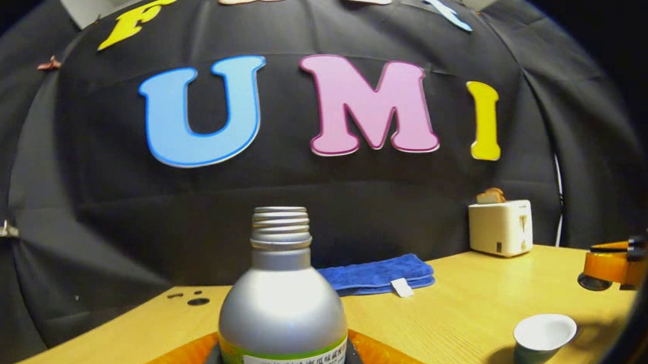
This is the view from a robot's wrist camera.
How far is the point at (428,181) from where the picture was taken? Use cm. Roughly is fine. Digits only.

64

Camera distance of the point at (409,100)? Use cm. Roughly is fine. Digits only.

62

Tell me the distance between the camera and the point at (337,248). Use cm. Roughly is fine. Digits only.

59

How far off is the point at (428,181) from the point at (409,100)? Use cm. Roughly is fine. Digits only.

26

